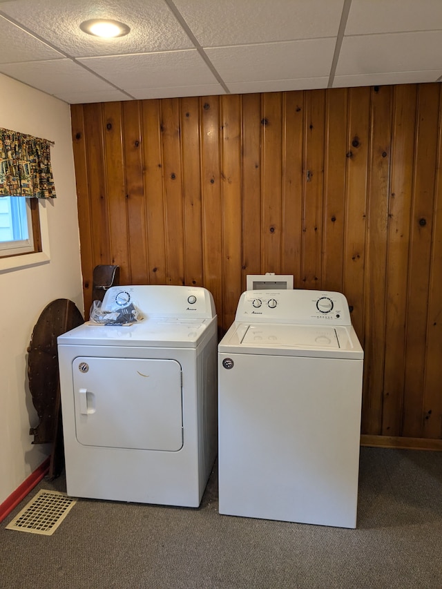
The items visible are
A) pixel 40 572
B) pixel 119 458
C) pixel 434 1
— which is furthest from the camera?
pixel 119 458

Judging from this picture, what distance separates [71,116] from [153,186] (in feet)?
2.25

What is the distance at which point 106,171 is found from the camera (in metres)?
3.03

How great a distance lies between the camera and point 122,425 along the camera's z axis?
238 centimetres

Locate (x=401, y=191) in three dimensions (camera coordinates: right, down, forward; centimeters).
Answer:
(105, -60, 273)

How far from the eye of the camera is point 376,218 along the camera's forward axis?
2.78m

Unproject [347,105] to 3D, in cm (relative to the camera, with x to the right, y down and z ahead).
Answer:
(73, -109, 272)

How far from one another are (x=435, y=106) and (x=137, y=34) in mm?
1717

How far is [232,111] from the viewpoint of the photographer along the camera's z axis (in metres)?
2.83

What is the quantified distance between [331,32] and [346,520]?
2158 millimetres

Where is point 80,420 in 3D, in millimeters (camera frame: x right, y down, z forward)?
(-725, 652, 2428)

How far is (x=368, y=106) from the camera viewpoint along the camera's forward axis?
8.85ft

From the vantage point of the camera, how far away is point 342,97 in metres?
2.72

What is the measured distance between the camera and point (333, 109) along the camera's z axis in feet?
8.97

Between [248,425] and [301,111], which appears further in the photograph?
[301,111]

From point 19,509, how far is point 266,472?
4.19 feet

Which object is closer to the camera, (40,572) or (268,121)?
(40,572)

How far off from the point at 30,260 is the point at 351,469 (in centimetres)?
196

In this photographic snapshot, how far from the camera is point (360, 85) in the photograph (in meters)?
2.63

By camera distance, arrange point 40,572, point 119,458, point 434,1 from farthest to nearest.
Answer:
point 119,458
point 40,572
point 434,1

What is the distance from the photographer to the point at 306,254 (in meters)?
2.90

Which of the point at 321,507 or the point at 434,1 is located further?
the point at 321,507

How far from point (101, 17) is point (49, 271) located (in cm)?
149
